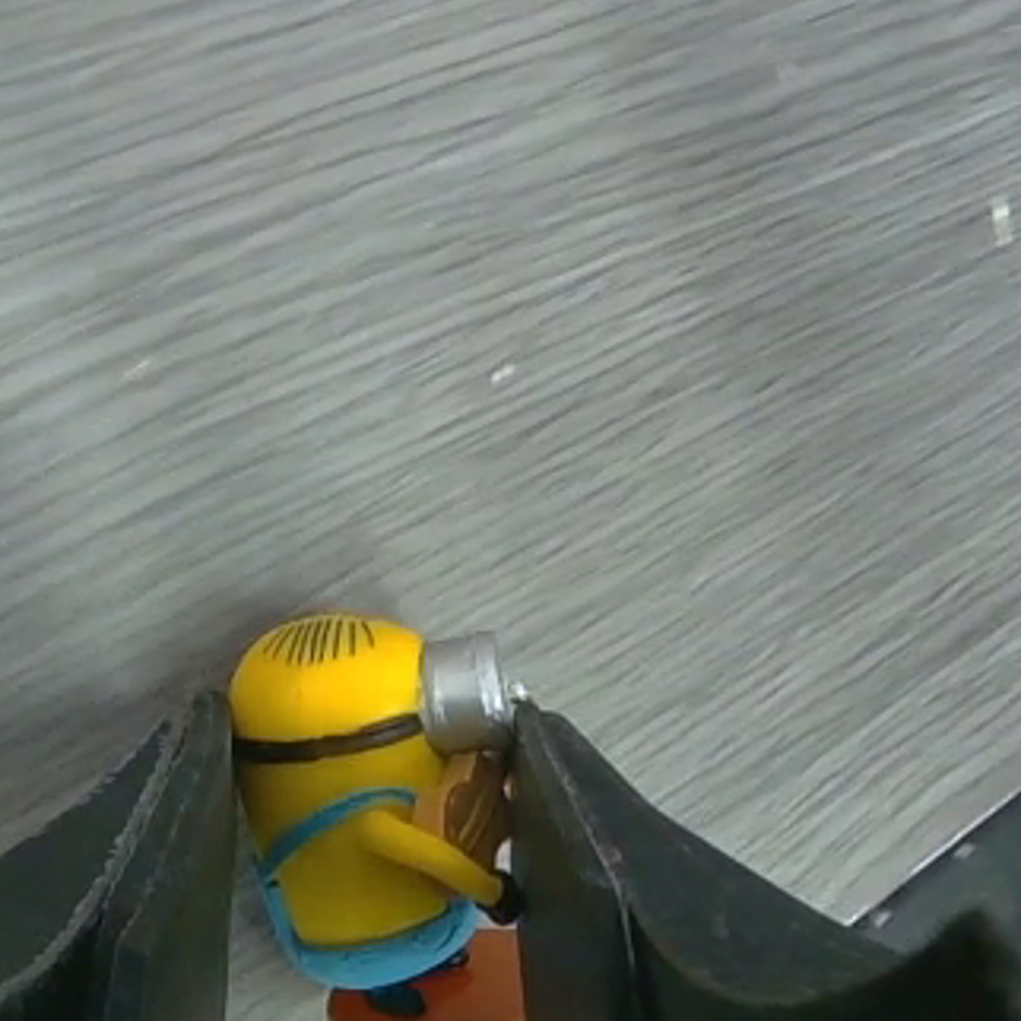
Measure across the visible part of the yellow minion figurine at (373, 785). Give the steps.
Actual span ~ 4.7 cm
Edge pixels: (368, 621), (380, 1011)
Span in the image = sqrt((380 - 368)**2 + (1011 - 621)**2) = 390 px
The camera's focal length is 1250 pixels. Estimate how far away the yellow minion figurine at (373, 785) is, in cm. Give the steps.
Depth = focal length * actual span / span in the image = 1250 * 4.7 / 390 = 15.1 cm
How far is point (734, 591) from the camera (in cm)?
19.6
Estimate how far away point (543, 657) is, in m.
0.181
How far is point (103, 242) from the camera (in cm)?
15.3
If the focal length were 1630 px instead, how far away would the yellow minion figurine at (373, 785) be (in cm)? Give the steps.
Depth = focal length * actual span / span in the image = 1630 * 4.7 / 390 = 19.6 cm
